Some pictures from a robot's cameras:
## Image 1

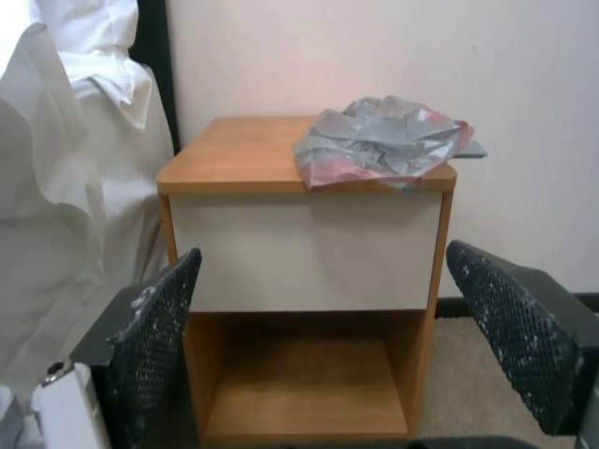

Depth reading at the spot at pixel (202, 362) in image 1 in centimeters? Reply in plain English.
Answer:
About 56.2 cm.
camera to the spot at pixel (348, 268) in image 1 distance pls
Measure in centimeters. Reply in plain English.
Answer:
Somewhere near 45.3 cm.
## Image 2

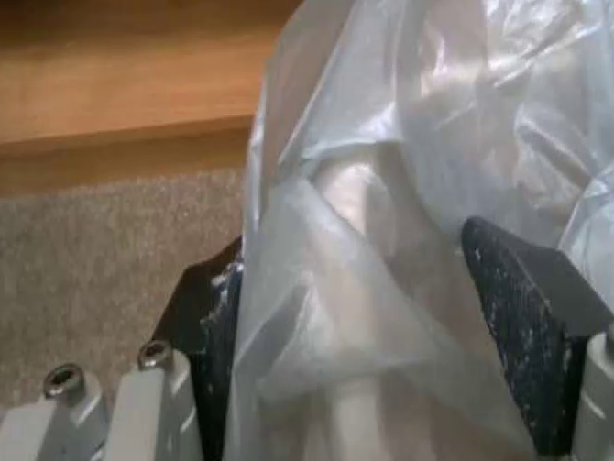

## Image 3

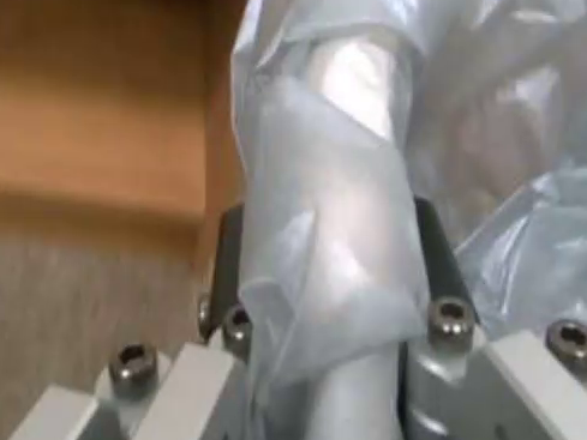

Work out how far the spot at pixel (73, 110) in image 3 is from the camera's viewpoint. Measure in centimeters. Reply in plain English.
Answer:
Close to 46.6 cm.
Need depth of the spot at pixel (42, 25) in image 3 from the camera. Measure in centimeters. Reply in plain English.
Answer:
Roughly 49.2 cm from the viewpoint.
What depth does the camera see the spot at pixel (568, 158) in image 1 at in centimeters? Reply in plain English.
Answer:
Depth: 73.4 cm.
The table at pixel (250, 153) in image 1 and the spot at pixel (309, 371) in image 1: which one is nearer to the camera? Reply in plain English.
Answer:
The table at pixel (250, 153) in image 1 is closest.
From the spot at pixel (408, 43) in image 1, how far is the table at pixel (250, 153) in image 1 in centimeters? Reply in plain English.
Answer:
Straight line: 41.0 cm.
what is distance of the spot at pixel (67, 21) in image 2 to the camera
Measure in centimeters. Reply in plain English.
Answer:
43.0 cm from the camera.
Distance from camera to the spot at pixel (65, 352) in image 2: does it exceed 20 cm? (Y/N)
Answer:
Y.
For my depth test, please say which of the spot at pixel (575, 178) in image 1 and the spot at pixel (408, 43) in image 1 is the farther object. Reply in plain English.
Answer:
The spot at pixel (575, 178) in image 1 lies farther out.
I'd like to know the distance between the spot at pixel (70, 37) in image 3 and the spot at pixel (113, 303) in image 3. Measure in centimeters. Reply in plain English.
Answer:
I'd say 18.1 cm.
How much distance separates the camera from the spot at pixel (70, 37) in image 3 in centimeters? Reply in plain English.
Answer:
Roughly 49.7 cm from the viewpoint.
